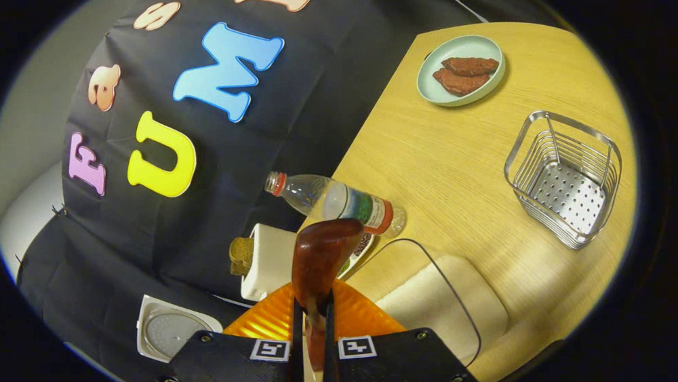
How far is the wooden spoon at [320, 259] from where the picture was taken? Answer in centimeters. Digits only.
9.1
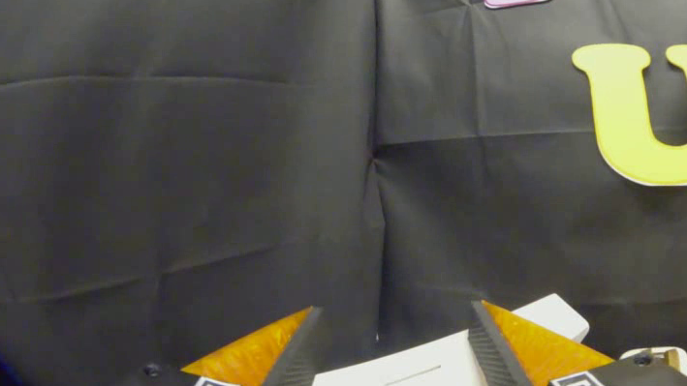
How far is the spot at pixel [604, 22] from where the picture was taken? Answer in centimeters. Digits only.
39.8
